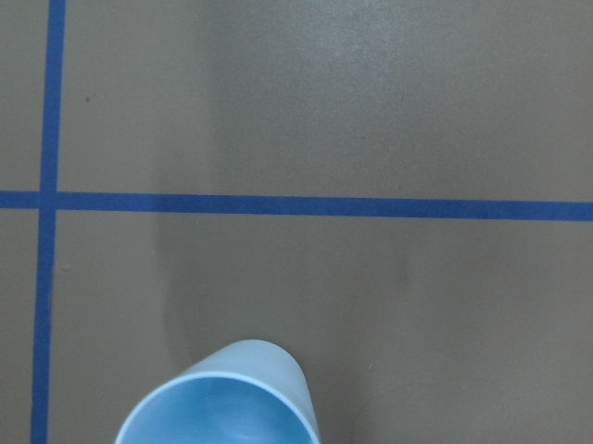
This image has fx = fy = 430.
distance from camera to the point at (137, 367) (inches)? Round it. ~9 inches.
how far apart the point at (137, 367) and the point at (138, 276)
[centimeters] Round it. ~5 centimeters.
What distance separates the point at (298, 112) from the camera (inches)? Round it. ~9 inches.
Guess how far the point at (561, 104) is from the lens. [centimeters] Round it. ~22 centimeters.
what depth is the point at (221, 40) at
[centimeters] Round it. ~24 centimeters.
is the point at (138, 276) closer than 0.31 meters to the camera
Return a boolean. True
